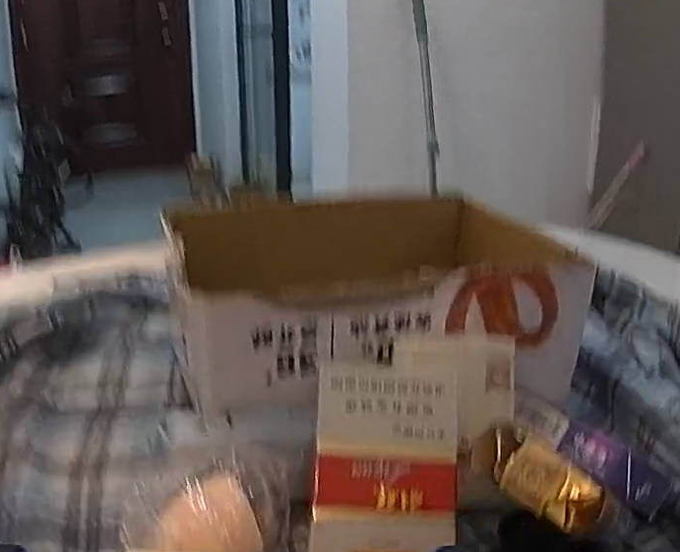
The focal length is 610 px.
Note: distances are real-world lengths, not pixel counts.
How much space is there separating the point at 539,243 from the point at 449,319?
105 millimetres

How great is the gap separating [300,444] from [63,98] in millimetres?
4083

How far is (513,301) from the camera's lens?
29.3 centimetres

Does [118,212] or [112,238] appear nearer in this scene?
[112,238]

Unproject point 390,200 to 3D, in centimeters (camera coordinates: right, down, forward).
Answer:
(3.3, -5.0, 39.5)

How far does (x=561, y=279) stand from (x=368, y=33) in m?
1.449

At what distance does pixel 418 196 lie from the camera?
0.405m

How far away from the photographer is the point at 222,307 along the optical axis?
0.788ft

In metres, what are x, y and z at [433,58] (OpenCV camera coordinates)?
(0.286, -0.634, 1.672)

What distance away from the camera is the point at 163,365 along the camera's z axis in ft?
1.202

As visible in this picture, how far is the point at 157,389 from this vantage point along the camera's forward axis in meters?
0.342

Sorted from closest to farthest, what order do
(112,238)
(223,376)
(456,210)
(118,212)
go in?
(223,376)
(456,210)
(112,238)
(118,212)

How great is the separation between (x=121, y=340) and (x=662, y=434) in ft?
1.130

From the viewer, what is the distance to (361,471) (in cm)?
21.6

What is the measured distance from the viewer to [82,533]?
0.747ft

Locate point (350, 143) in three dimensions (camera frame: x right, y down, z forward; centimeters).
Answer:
(3.8, -37.3, 167.4)

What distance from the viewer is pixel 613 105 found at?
6.147 ft

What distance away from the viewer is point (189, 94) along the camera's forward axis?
13.103 ft

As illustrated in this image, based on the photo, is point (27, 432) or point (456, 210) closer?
point (27, 432)

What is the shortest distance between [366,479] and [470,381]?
7.1cm

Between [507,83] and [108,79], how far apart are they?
9.577ft

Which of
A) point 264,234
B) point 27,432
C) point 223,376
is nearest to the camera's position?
point 223,376

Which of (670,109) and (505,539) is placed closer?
(505,539)
